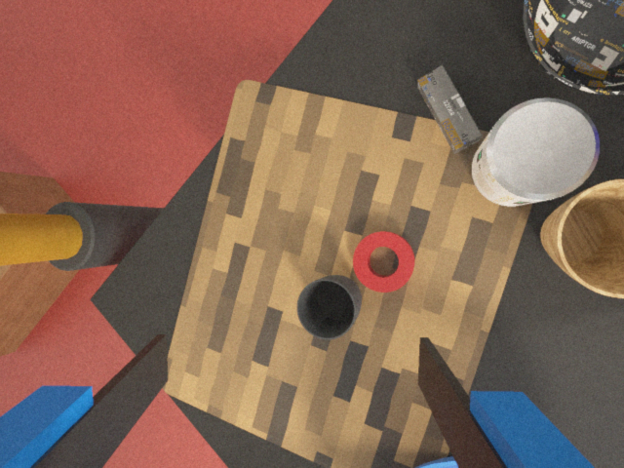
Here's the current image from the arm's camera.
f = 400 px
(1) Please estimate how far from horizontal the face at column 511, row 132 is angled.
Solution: about 0 degrees
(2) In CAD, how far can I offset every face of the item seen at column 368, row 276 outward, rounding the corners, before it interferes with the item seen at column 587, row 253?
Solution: about 5 inches
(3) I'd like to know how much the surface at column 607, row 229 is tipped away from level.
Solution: about 79 degrees
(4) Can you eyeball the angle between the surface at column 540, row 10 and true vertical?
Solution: about 39 degrees
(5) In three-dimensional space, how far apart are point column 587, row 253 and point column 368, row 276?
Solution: about 8 inches
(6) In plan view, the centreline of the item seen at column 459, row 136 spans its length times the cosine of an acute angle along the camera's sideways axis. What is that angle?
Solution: about 63 degrees
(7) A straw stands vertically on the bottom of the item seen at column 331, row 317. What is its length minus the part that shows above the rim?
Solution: about 2 inches
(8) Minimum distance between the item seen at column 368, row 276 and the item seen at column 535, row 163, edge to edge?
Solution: about 3 inches
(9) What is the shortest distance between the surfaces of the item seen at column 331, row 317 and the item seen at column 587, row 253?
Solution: about 7 inches
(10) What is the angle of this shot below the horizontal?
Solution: about 74 degrees
